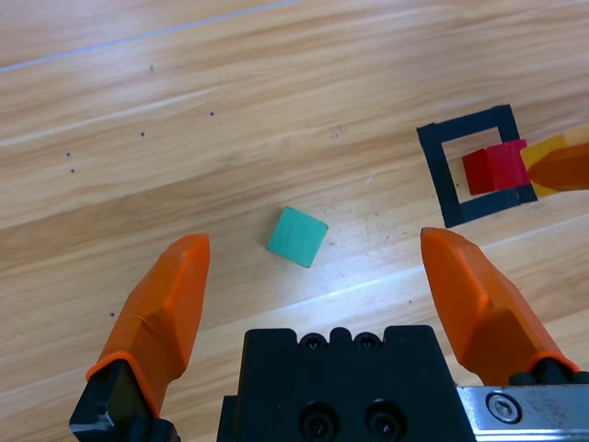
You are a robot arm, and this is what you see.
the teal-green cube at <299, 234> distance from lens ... 30.3 centimetres.
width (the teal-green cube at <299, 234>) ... 3.8 centimetres.
